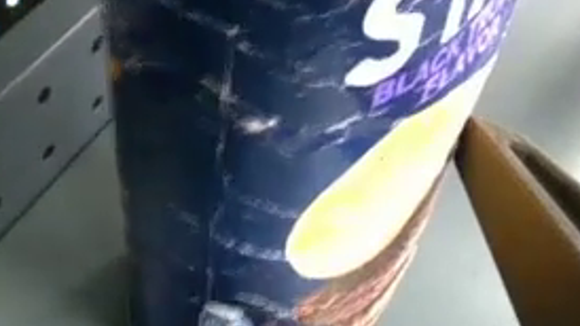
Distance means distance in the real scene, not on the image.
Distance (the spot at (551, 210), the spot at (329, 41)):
4.1 cm
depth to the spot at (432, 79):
10.9 cm
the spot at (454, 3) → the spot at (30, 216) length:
15.2 cm
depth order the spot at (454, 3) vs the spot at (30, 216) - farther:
The spot at (30, 216)
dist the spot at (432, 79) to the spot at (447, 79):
0.3 cm
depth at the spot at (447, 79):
11.2 cm
